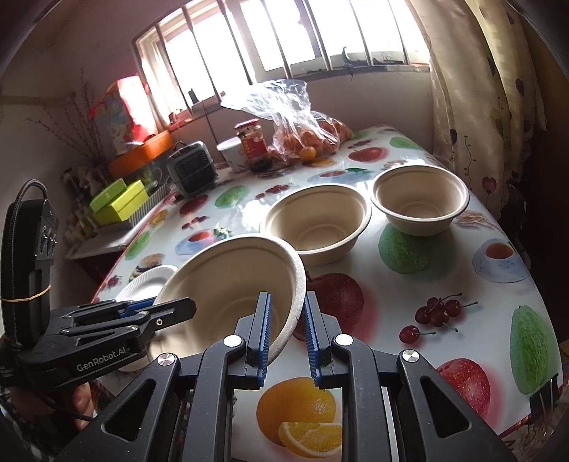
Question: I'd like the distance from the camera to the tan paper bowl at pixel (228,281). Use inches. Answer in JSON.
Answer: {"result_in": 7.3}

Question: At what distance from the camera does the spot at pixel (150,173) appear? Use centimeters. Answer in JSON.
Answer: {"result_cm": 70.1}

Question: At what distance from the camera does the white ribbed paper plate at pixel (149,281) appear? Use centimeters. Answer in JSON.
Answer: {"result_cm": 30.8}

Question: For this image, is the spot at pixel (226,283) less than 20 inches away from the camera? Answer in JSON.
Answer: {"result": true}

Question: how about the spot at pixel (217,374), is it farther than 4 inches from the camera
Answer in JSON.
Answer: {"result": false}

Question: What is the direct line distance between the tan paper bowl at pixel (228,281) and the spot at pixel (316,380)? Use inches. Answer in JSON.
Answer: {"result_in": 5.3}

